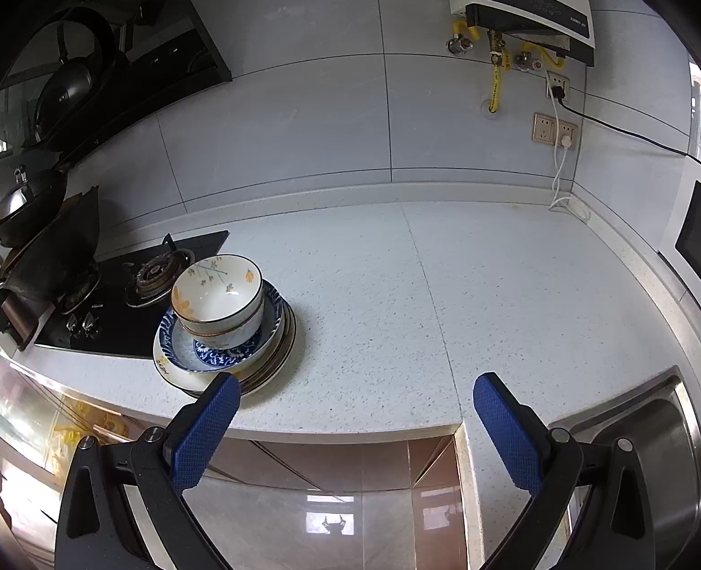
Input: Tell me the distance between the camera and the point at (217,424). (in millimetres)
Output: 85
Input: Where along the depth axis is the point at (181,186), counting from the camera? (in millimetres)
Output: 661
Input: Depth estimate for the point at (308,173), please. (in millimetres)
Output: 664
